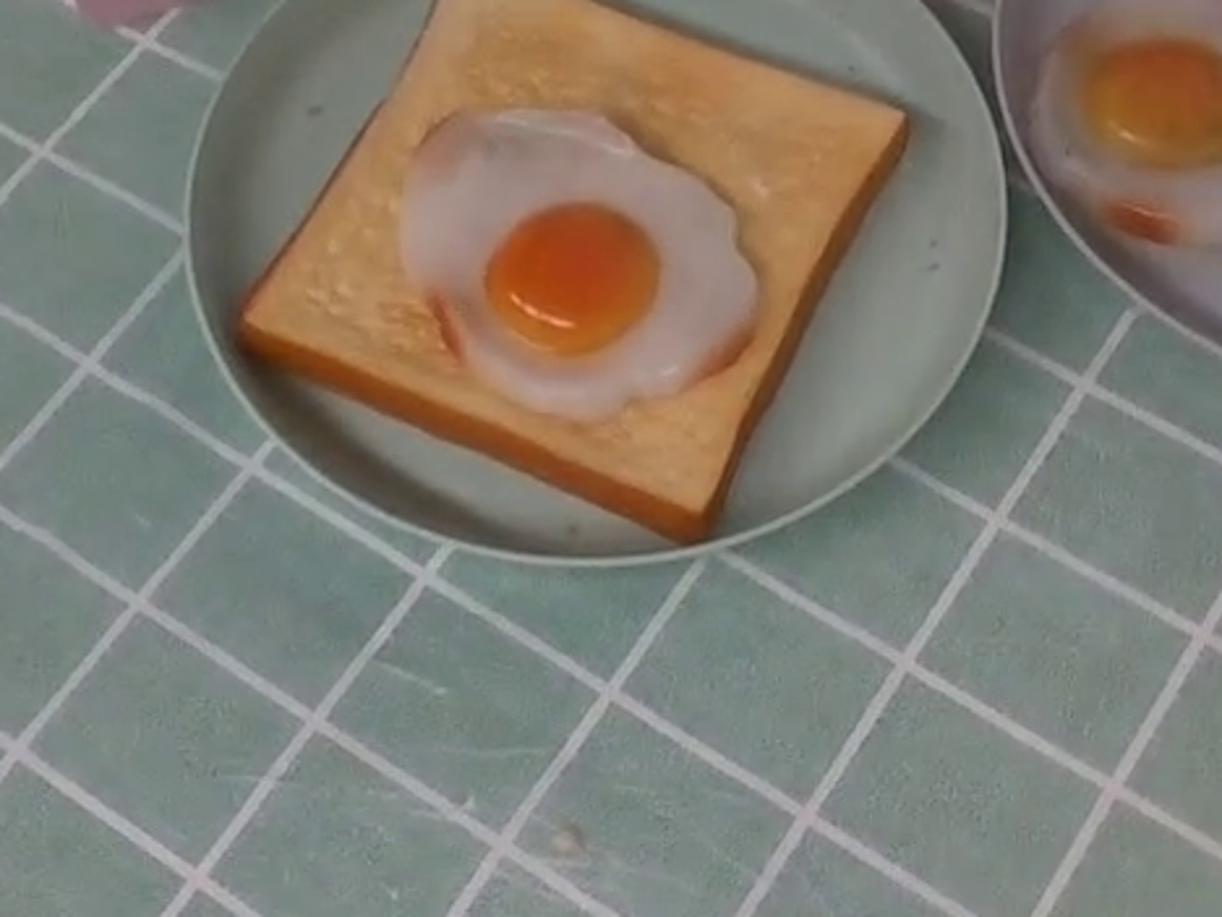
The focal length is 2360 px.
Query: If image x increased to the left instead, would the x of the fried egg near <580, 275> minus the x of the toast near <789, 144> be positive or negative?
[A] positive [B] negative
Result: A
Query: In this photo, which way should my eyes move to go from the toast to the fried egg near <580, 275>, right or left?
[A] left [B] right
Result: A
